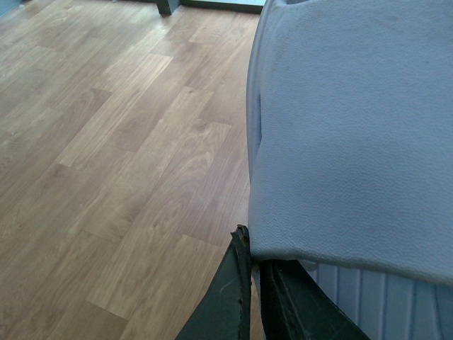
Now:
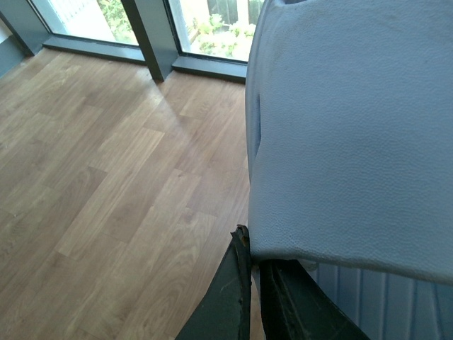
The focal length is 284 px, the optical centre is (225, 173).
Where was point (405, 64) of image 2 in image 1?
moved
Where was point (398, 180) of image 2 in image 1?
moved
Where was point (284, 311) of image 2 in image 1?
on the gripper
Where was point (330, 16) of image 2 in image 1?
moved
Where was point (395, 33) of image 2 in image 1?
moved
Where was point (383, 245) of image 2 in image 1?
on the gripper
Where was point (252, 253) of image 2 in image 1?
on the gripper
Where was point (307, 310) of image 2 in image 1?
on the gripper
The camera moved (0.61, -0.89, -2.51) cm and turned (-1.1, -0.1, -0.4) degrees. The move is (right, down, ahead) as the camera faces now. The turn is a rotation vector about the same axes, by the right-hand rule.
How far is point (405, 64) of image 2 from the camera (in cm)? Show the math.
In image 1: it moved, so can't triangulate
Estimated depth ≈ 7.3 cm
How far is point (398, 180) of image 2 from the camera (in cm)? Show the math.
In image 1: it moved, so can't triangulate
Estimated depth ≈ 6.6 cm
